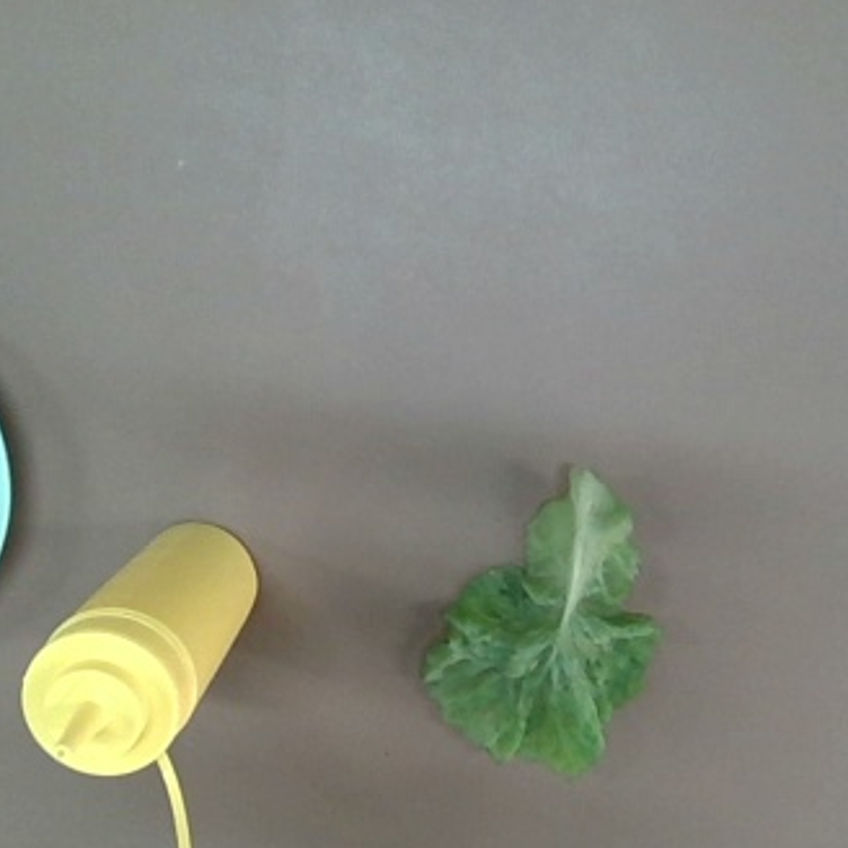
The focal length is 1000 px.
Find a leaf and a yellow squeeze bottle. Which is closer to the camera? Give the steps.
Leaf: at (541, 652), depth: about 53.9 cm
Yellow squeeze bottle: at (117, 681), depth: about 37.2 cm
Depths: 37.2 < 53.9
Answer: yellow squeeze bottle
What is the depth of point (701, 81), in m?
0.479
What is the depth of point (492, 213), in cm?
49.4
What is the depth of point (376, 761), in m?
0.572
